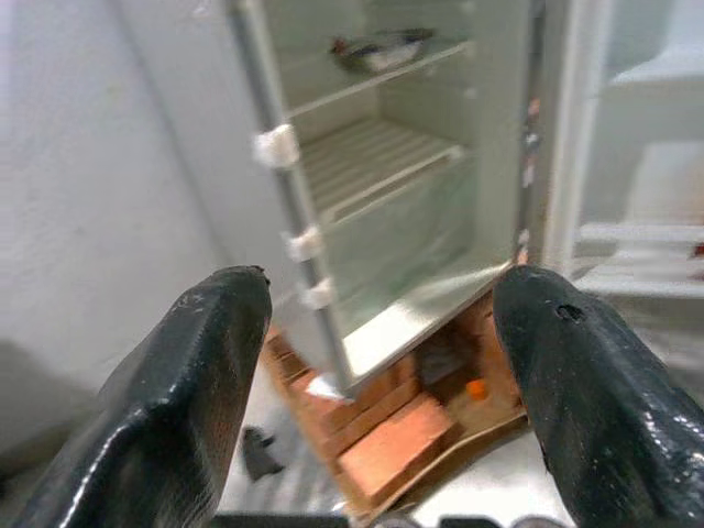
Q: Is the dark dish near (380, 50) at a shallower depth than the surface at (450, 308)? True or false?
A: true
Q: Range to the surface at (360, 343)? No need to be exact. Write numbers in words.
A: eight hundred one millimetres
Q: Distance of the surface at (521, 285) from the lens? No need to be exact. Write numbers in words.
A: ninety-two millimetres
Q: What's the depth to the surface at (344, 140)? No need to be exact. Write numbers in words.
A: eight hundred seventy-two millimetres
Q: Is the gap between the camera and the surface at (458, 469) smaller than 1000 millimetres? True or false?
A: true
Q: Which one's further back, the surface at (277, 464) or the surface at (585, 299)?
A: the surface at (277, 464)
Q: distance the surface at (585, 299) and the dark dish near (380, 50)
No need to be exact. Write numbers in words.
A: five hundred ninety-seven millimetres
